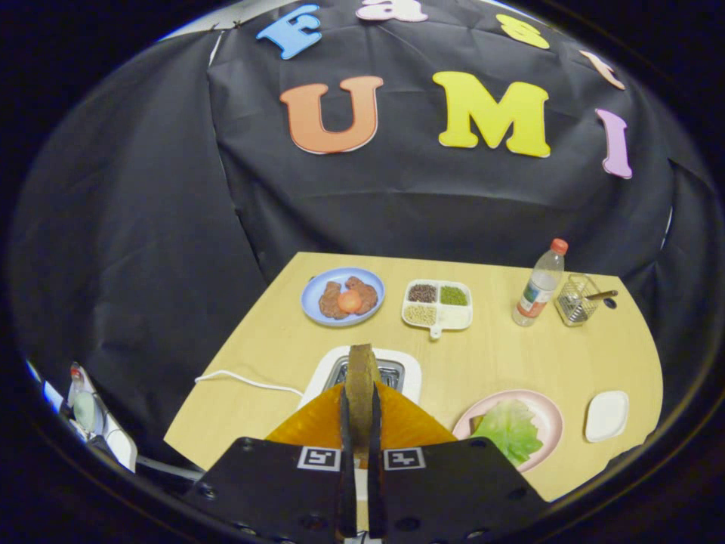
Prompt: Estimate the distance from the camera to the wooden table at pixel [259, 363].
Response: 440 mm.

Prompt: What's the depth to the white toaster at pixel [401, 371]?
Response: 244 mm.

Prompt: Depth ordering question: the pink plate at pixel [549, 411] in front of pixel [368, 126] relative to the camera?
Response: Yes.

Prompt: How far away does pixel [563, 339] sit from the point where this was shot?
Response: 390 mm.

